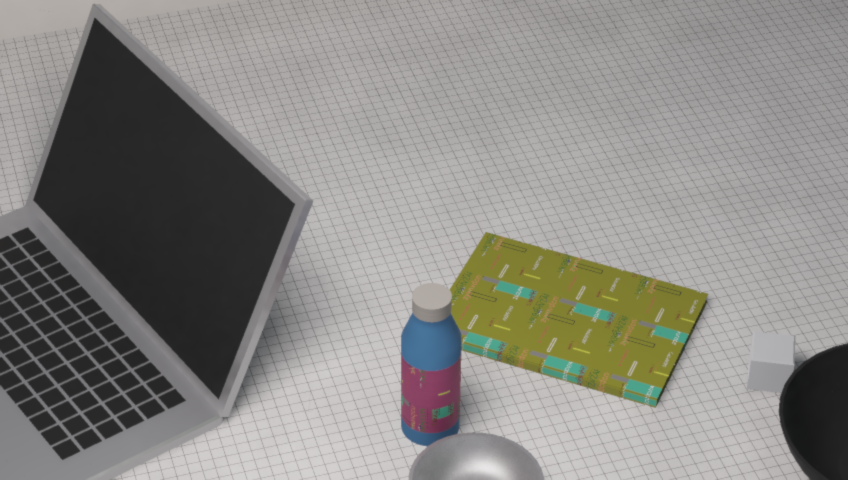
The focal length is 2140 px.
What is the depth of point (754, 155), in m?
1.968
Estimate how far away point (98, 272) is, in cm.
180.9
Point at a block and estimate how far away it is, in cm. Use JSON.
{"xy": [770, 361], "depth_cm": 171.0}
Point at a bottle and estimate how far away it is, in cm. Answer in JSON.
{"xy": [430, 367], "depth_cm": 162.7}
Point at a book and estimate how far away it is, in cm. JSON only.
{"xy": [573, 318], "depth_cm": 178.3}
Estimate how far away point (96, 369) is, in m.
1.728
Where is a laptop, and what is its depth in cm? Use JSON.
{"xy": [134, 269], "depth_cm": 177.1}
